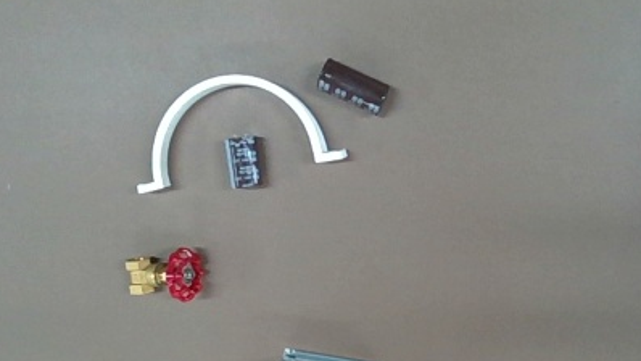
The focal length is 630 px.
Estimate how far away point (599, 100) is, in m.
0.57
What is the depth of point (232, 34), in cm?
57.8
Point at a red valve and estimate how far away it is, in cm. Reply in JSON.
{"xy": [186, 271], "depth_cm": 59.7}
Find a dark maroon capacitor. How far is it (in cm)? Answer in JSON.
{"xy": [343, 82], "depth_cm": 55.7}
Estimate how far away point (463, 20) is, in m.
0.56
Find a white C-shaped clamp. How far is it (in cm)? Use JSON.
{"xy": [237, 79], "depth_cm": 56.5}
